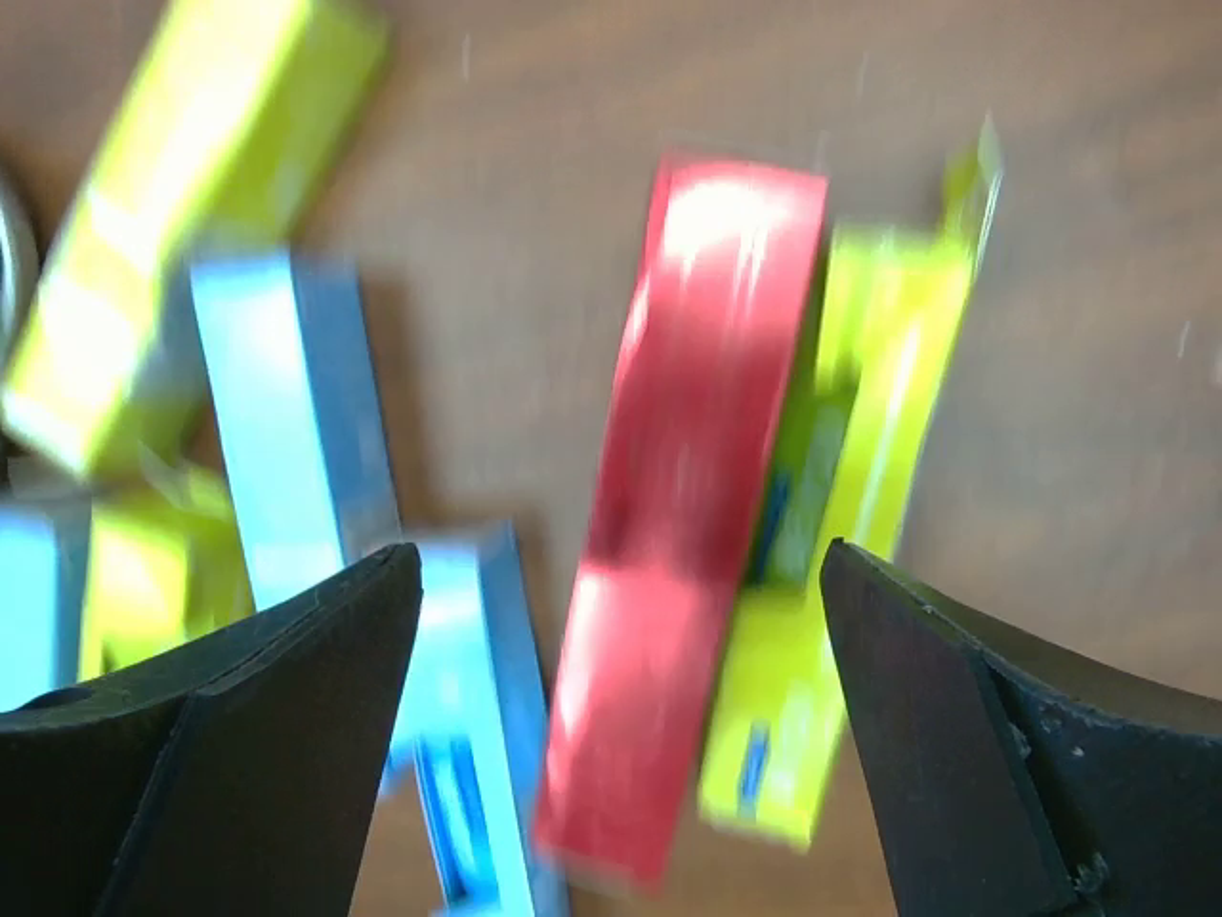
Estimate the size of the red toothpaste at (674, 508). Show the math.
Actual span ≈ 18.7 cm
Edges: (599, 869), (747, 163)
Apparent span = √((747 − 599)² + (869 − 163)²) = 721 px
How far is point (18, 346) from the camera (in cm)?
25.6
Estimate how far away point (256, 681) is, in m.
0.085
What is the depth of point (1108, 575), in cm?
21.3
